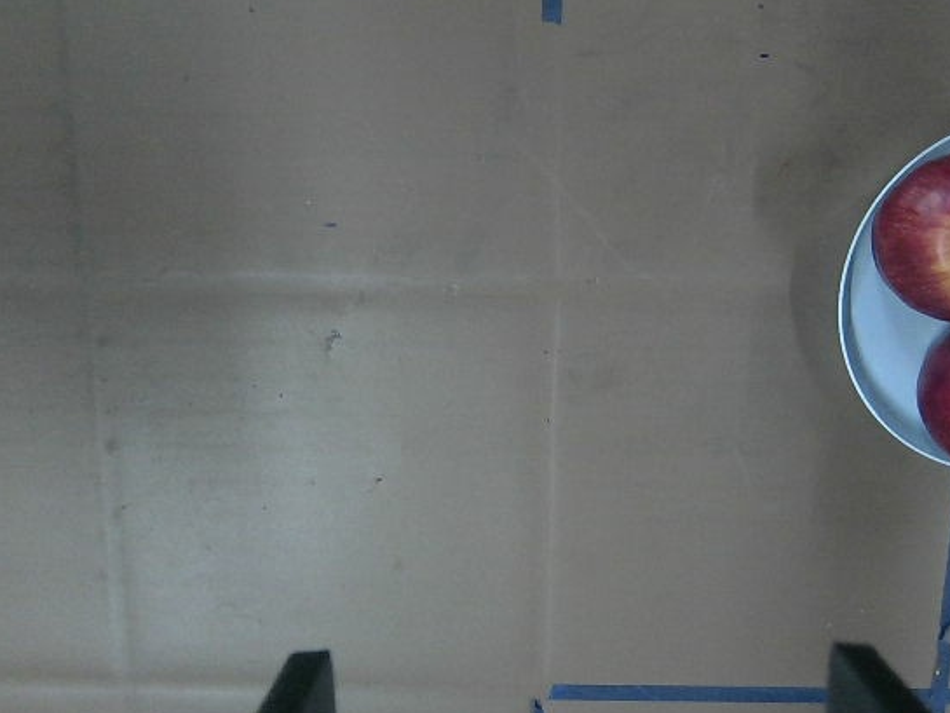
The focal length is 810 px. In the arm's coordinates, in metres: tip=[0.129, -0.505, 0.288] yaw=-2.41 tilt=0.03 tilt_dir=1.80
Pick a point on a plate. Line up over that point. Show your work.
Plate: pixel (886, 335)
Going straight down, the gripper lands at: (548, 418)
Offset right in the image: about 0.179 m
Offset up in the image: about 0.044 m
Image right, in the arm's axes = (cos(yaw), sin(yaw)) = (cos(-2.41), sin(-2.41)) = (-0.744, -0.668)
Image up, in the arm's axes = (-sin(yaw), cos(yaw)) = (0.668, -0.744)
Move = offset right * image right + offset up * image up = 0.179 * (-0.744, -0.668) + 0.044 * (0.668, -0.744) = (-0.104, -0.152) m
Goal = tip + move = (0.129, -0.505) + (-0.104, -0.152) = (0.025, -0.657) m
Distance to move = sqrt((-0.104)^2 + (-0.152)^2) = 0.184 m
Already lined up (within 0.02 m)? 0.184 >= 0.02, so no
